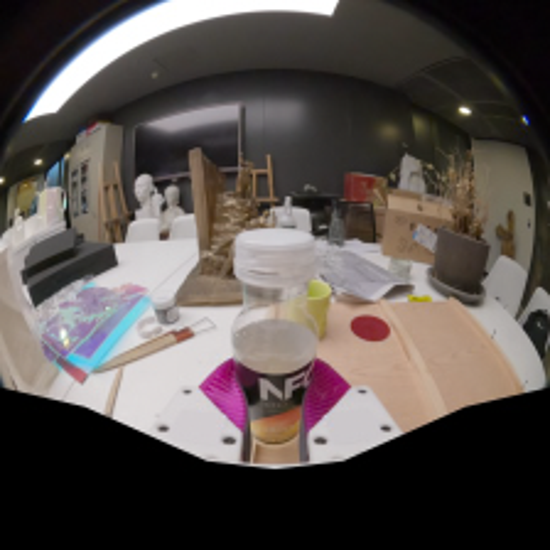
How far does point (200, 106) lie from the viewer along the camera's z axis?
75.24 inches

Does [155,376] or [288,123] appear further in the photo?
[288,123]

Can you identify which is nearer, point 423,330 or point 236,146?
point 423,330

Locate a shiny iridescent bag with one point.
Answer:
(94, 320)

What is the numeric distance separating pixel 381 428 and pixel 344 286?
21.76 inches

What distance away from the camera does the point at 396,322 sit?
402mm

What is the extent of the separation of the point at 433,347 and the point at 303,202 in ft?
7.25

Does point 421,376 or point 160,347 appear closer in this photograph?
point 421,376

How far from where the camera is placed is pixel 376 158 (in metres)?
2.17

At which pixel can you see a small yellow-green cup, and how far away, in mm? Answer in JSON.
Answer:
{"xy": [317, 305], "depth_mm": 354}

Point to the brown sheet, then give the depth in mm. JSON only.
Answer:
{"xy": [418, 357], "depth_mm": 298}

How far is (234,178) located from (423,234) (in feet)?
6.93

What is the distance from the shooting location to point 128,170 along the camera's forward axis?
7.134ft

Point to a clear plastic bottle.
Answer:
(273, 344)

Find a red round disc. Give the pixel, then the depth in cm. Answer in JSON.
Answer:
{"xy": [369, 327], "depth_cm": 41.5}

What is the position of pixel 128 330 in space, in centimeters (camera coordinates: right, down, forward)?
(-33.2, 12.7, 38.6)

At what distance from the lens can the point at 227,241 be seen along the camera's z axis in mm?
589

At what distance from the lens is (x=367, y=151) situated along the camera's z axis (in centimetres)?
214.2

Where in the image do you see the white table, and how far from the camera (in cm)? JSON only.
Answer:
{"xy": [148, 394], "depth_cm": 24.8}

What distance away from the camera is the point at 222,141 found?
6.742 ft

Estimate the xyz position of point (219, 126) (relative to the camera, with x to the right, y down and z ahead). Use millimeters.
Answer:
(-655, -1705, 1984)

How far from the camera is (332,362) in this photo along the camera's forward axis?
335 millimetres

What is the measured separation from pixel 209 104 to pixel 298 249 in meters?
2.89
